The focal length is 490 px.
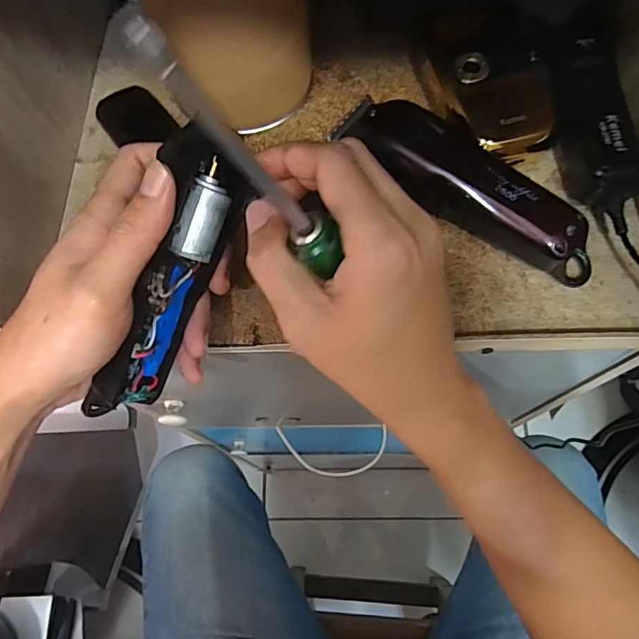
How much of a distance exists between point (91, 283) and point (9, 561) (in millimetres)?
951

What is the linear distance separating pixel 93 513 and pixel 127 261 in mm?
892

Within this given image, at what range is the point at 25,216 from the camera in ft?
0.95

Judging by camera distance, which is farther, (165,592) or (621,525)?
(621,525)

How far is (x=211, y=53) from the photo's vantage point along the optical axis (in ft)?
0.97

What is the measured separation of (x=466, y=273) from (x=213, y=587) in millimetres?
448

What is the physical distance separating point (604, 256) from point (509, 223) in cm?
7.3

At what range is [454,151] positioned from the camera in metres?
0.29

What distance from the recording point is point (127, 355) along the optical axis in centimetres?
25.5

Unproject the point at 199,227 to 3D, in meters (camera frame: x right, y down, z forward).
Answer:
(-0.061, -0.047, 0.252)

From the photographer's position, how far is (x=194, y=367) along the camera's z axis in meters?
0.28

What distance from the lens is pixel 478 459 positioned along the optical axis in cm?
24.1

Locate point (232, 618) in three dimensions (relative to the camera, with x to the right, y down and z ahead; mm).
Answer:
(-91, 311, 516)

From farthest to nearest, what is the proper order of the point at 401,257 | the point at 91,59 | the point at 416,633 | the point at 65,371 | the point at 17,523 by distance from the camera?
the point at 17,523, the point at 416,633, the point at 91,59, the point at 65,371, the point at 401,257

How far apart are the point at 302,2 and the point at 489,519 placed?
31.9 centimetres

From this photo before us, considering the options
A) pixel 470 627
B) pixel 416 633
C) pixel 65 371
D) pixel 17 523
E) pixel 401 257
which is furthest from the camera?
pixel 17 523

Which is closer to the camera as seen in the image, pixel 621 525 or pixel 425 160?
pixel 425 160

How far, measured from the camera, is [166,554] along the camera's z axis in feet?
1.89

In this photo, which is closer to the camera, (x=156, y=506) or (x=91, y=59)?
(x=91, y=59)

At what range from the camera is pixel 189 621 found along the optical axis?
0.52 metres

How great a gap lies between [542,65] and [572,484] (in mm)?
493

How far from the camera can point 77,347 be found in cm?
22.9

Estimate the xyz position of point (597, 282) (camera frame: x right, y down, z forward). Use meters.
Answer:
(0.169, -0.022, 0.297)
